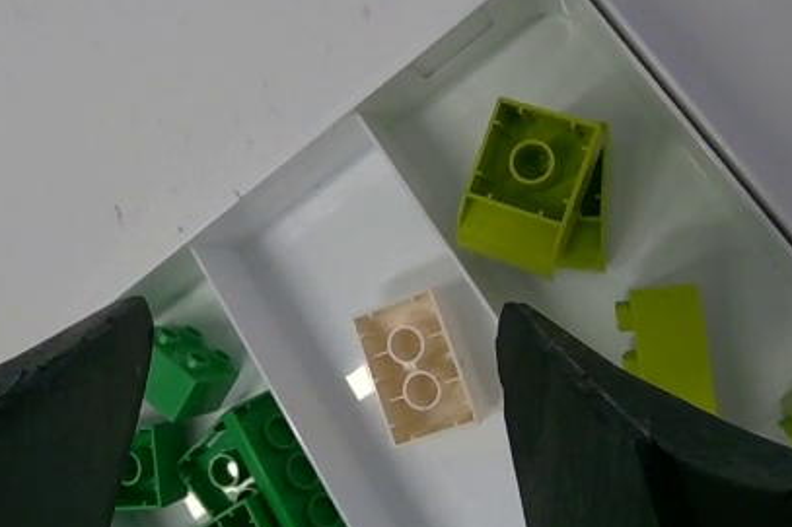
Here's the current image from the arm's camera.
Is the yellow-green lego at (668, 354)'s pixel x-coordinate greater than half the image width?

yes

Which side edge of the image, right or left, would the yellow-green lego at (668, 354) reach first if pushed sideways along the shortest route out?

right

